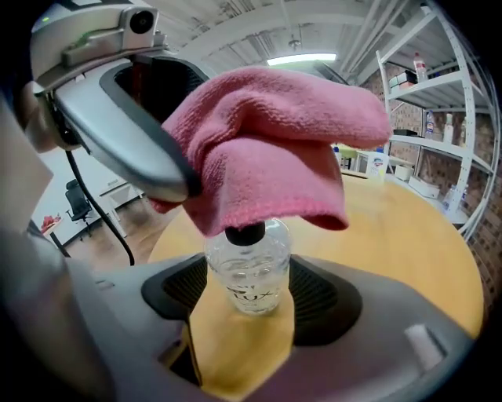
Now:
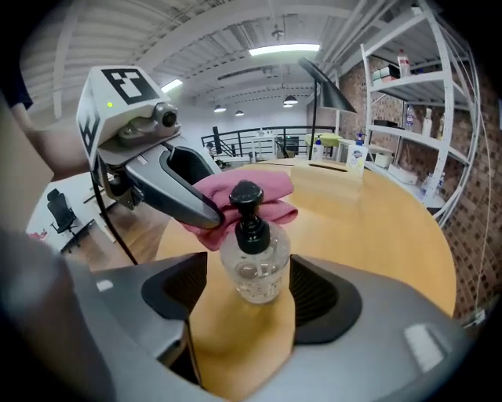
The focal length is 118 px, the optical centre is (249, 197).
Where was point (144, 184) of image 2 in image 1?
moved
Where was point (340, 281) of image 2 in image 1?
on the gripper
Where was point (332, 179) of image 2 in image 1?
[350, 186]
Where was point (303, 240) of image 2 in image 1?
[316, 254]
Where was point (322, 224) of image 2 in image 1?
[339, 237]
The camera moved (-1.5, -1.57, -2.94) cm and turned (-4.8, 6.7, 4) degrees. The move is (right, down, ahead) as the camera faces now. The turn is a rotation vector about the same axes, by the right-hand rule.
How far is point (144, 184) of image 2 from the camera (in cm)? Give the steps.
Same point in image 1: it moved, so can't triangulate
Depth by eye: about 7.7 cm
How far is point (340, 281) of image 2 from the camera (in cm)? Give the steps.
Same point in image 1: it moves with the camera, so can't triangulate
Depth by eye: about 4.1 cm
